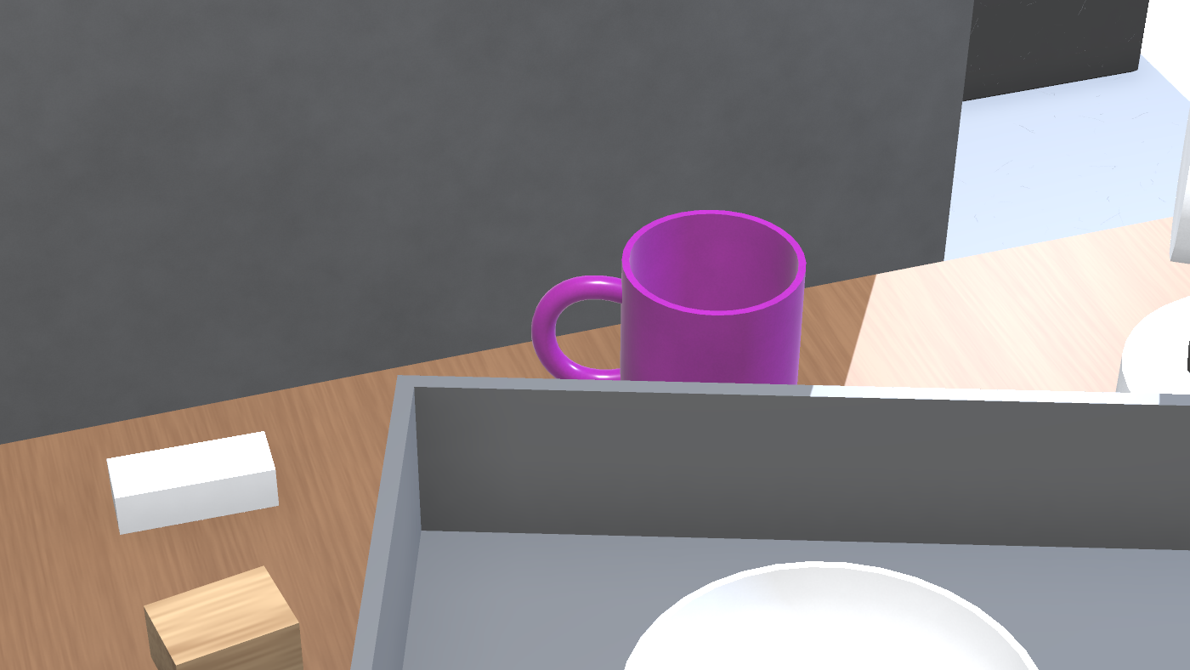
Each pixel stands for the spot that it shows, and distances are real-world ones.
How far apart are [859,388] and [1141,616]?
0.138 metres

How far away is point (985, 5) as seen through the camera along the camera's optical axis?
264.3cm

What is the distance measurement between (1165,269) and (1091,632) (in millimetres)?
253

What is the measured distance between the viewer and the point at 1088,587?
0.908 meters

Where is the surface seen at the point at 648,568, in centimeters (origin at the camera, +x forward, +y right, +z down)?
(91.5, 2.1, 9.0)

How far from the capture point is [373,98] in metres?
1.341

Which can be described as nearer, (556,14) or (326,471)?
(326,471)

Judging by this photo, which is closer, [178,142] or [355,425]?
[355,425]

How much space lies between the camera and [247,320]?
4.599 feet

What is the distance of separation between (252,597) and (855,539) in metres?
0.237

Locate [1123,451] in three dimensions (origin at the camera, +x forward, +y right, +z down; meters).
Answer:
(0.897, 0.201, 0.044)

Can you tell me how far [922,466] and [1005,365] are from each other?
13.7 centimetres

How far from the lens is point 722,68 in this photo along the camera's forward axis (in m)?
1.407

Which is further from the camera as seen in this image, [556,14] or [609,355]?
[556,14]

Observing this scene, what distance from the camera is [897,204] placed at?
4.964ft

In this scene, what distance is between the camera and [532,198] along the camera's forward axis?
1.418m

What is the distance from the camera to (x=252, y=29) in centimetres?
129.1

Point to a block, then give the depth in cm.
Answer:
[225,627], 85.5 cm
